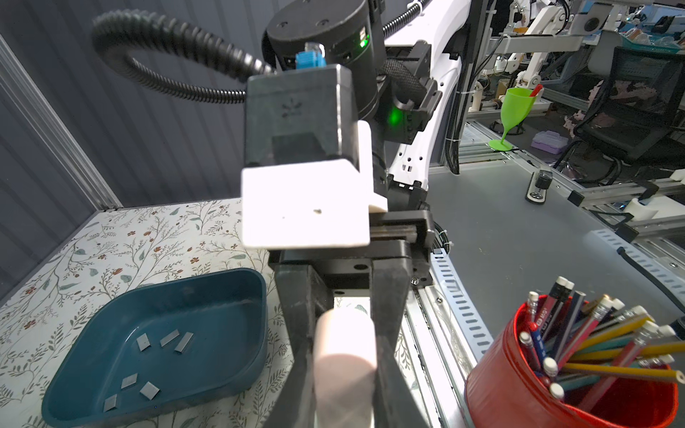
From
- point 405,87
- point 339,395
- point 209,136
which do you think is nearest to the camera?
point 339,395

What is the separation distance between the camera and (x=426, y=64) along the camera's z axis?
0.230 meters

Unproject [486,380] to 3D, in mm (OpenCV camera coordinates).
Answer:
(153, 166, 256)

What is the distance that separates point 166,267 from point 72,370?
21.5cm

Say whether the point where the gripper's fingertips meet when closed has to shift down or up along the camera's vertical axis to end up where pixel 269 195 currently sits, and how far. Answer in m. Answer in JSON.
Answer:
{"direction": "up", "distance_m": 0.056}

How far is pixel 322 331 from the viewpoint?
82 mm

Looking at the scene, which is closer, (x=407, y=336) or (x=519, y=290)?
(x=407, y=336)

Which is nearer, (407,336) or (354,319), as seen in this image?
(354,319)

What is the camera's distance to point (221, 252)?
1.699 ft

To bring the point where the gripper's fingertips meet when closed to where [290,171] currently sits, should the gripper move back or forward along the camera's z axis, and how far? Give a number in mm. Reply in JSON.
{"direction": "back", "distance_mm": 24}

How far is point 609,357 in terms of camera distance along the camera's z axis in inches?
8.23

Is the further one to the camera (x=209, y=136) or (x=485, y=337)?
(x=209, y=136)

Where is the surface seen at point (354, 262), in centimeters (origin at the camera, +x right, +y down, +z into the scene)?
(0.6, 2.5, 13.1)

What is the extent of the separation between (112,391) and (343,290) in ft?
1.284

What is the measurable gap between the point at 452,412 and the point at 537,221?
0.452 m

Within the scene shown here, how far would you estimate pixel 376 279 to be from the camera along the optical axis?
0.409 feet

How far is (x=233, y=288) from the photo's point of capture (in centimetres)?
41.0

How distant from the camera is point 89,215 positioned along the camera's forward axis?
0.660 meters

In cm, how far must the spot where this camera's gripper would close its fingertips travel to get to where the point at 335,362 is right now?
2.1

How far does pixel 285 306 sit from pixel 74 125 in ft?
2.676

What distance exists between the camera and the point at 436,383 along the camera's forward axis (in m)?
0.323

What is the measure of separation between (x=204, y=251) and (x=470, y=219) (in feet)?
1.982

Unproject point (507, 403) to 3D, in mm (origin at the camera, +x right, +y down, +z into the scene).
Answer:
(154, 165, 224)

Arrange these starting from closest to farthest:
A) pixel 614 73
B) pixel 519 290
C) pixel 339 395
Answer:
pixel 339 395, pixel 519 290, pixel 614 73

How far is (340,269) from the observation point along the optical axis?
138mm

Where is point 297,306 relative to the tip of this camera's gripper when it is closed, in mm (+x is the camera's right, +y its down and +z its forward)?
(-23, -6, 32)
